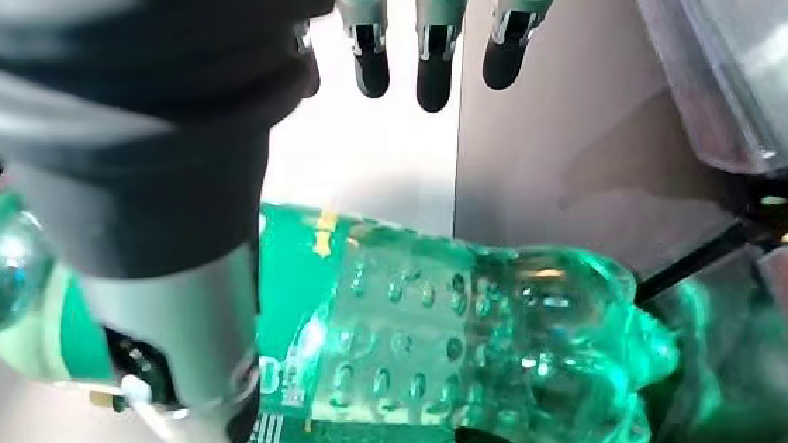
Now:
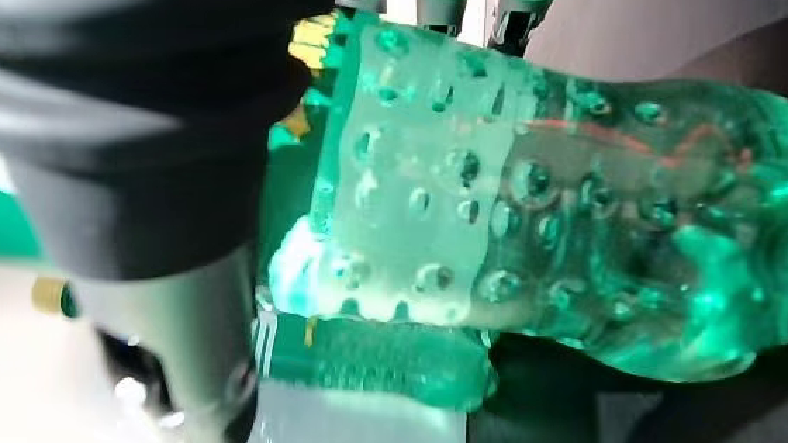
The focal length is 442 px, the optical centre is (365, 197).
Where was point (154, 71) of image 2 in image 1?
on the gripper
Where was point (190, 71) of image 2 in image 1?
on the gripper
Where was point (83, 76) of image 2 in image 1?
on the gripper
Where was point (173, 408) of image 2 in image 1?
on the gripper
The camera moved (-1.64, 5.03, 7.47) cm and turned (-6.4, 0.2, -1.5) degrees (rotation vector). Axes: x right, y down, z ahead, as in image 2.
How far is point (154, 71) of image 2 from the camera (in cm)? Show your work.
Match in image 1: it moves with the camera, so can't triangulate
Estimated depth ≈ 5.1 cm
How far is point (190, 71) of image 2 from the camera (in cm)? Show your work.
Match in image 1: it moves with the camera, so can't triangulate
Estimated depth ≈ 5.3 cm
